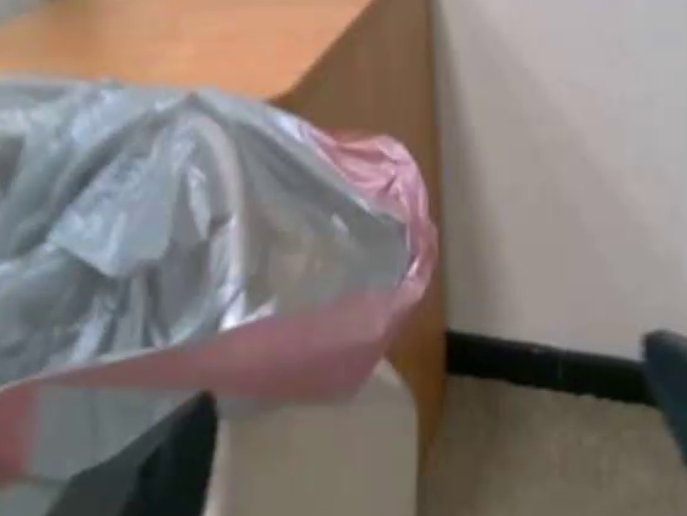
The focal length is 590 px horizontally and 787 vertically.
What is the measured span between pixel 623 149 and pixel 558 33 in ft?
0.392

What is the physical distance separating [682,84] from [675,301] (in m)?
0.201

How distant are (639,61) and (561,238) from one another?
17.9 centimetres

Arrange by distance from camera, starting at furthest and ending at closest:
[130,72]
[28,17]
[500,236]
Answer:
[500,236]
[28,17]
[130,72]

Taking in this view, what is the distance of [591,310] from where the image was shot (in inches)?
28.05

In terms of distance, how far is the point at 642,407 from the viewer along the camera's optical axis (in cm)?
73.4

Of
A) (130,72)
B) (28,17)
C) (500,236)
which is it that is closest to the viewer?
(130,72)

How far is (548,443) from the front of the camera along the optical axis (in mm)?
727

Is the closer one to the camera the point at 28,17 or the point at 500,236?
the point at 28,17

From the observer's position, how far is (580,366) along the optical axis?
0.751 meters

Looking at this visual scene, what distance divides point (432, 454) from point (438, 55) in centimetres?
37.0

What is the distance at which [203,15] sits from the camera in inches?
20.98

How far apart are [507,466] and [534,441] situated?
0.048 m

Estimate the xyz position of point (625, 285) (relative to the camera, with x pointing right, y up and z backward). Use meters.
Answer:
(0.340, -0.025, -0.680)

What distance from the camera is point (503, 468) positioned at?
2.354 feet

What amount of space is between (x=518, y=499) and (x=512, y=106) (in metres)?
0.347

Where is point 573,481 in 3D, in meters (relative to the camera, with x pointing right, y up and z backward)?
(0.281, -0.205, -0.686)

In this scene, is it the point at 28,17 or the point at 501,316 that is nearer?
the point at 28,17

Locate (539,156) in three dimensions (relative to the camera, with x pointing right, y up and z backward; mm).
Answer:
(224, 87, -660)

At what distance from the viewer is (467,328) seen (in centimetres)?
80.7

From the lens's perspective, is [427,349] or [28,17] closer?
[28,17]

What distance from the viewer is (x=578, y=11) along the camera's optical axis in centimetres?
58.2

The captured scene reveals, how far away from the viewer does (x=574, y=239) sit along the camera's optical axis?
2.242 feet
